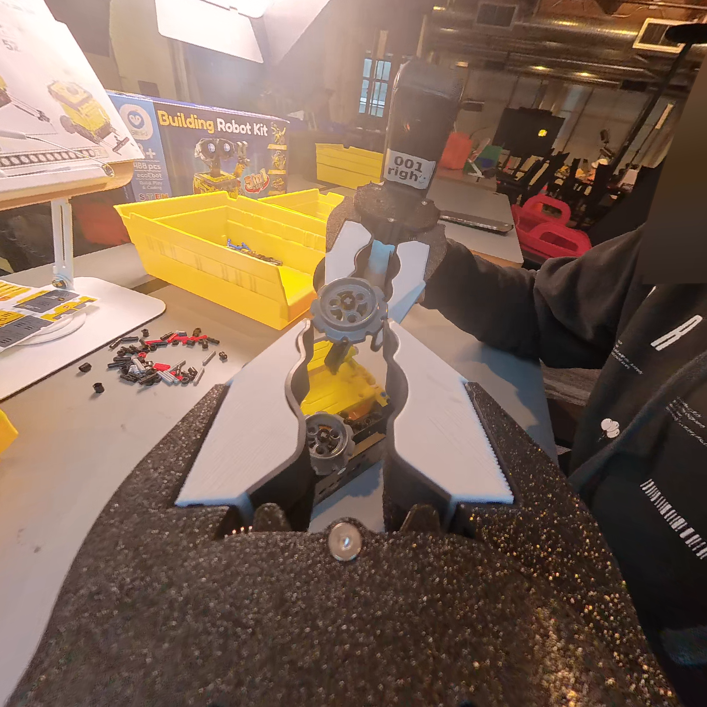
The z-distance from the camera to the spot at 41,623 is 17.1 cm.
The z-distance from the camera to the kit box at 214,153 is 56.2 cm.
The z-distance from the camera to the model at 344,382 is 24.2 cm.
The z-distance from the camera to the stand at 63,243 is 36.4 cm.
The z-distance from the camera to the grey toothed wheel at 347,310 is 15.0 cm.
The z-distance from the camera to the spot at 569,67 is 458.0 cm.
